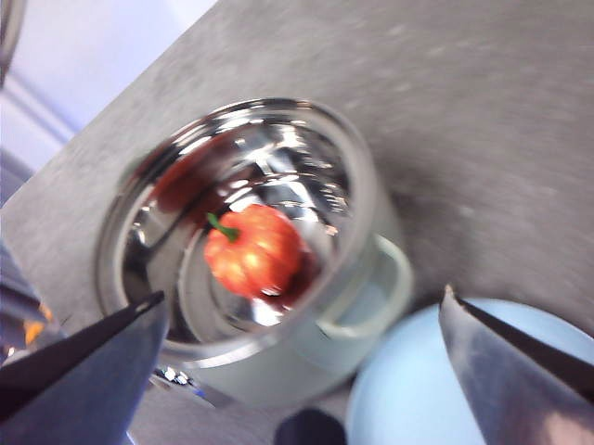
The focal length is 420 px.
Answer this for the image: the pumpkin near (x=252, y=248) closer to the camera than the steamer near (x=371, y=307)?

No.

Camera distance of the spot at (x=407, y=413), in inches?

The camera is 12.8in from the spot at (x=407, y=413).

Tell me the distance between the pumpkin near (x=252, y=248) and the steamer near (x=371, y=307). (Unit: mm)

107mm

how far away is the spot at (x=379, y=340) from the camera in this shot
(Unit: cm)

About 32.9cm.

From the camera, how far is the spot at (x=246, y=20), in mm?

748mm from the camera.

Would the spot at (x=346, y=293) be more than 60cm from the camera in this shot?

No.

